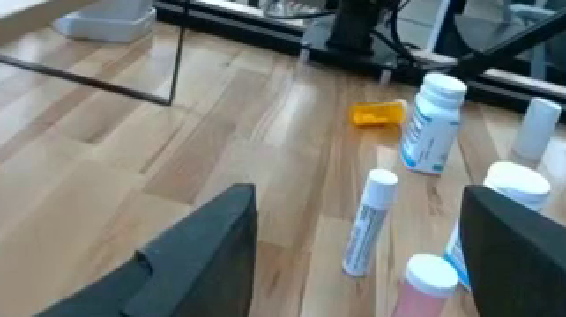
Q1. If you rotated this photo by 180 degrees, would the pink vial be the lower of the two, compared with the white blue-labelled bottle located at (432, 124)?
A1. No.

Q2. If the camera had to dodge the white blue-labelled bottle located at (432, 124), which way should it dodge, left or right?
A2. Left.

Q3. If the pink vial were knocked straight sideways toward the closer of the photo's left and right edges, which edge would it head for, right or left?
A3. Right.

